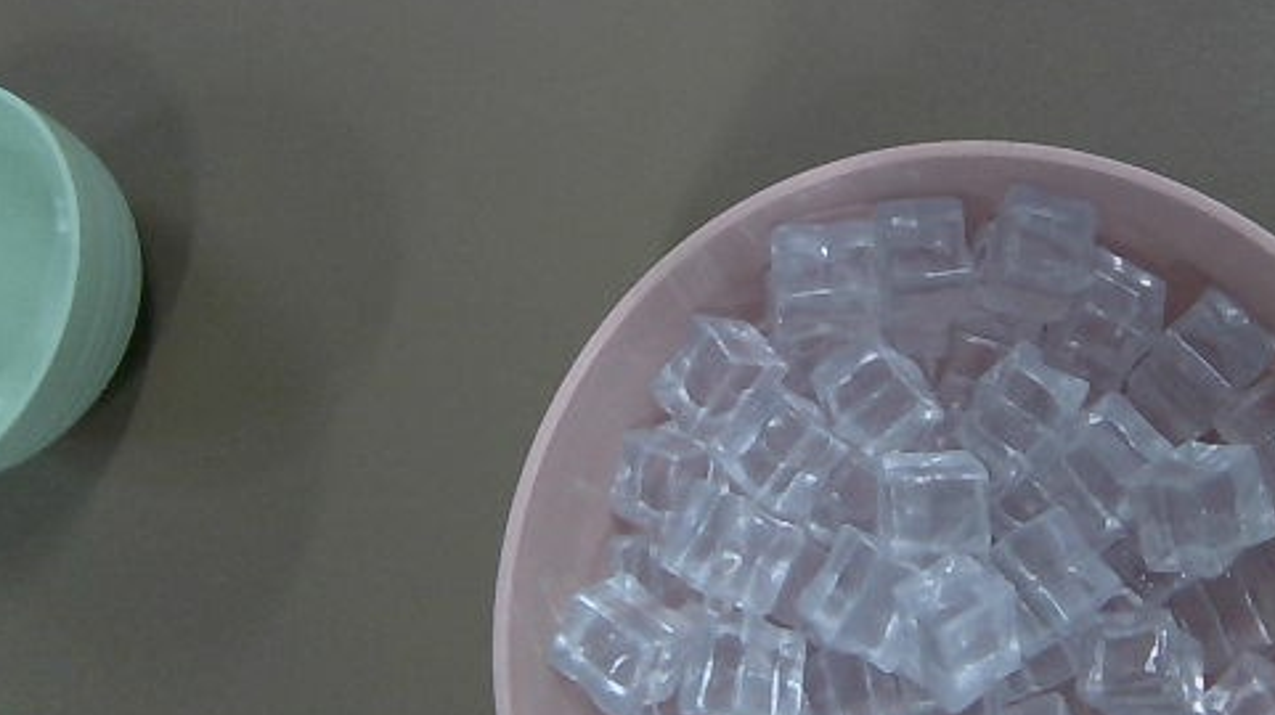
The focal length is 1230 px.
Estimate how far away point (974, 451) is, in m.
0.287
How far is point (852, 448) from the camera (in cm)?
28.9
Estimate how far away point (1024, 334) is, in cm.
28.6
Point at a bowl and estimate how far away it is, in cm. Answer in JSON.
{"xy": [41, 242], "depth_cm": 43.2}
